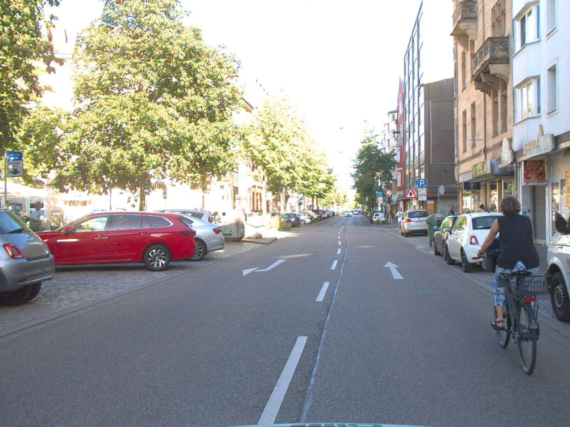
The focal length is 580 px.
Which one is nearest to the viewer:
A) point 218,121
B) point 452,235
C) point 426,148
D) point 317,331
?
point 317,331

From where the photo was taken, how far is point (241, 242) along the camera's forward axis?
28986 mm

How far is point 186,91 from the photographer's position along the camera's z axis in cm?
2441

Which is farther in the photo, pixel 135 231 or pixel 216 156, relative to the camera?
pixel 216 156

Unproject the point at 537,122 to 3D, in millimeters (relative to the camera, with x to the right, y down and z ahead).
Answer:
(9754, -3368, 21866)

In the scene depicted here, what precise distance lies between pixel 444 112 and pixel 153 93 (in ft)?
133

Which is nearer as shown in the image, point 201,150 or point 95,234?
point 95,234

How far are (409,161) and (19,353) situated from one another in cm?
7467

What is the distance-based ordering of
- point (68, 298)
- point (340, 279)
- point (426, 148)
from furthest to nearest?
point (426, 148)
point (340, 279)
point (68, 298)

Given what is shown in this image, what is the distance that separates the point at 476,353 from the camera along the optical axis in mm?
6296

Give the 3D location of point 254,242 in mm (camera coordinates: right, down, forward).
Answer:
(-1522, 1400, 29081)

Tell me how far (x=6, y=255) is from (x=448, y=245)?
12.6 m

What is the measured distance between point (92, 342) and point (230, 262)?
36.8 ft

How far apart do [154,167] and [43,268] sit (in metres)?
14.2

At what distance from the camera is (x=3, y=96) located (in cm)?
1260

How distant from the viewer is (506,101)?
28.3 metres

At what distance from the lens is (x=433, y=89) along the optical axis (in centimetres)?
5971

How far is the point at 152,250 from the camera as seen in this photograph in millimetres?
14842

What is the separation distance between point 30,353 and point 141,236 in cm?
859

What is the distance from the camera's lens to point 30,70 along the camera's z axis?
10.9 m

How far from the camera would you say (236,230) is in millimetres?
28356

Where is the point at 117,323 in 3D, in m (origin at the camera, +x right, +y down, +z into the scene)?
(-2.30, 1.44, 8.01)
